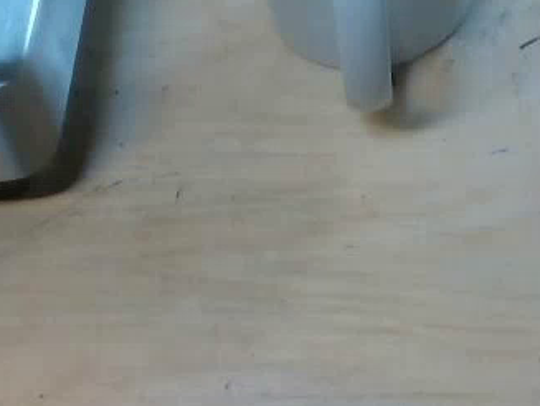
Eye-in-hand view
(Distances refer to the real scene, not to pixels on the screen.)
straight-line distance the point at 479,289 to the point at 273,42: 13.9 centimeters
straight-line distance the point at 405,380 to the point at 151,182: 12.4 centimeters
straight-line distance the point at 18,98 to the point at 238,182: 7.9 centimeters
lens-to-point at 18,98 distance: 34.5 centimeters
